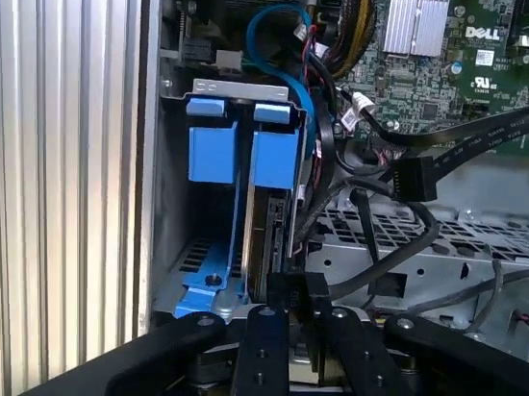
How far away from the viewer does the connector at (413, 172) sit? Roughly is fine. Its depth is about 12 cm.
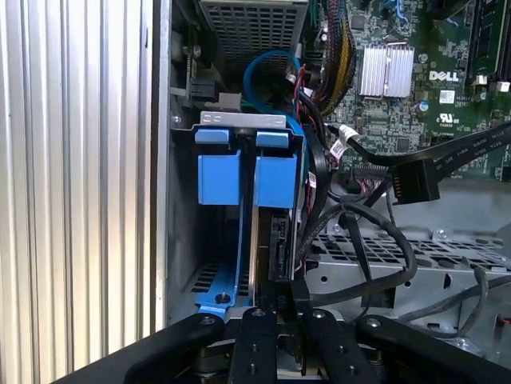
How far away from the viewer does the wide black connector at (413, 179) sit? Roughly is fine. Its depth is about 10 cm.
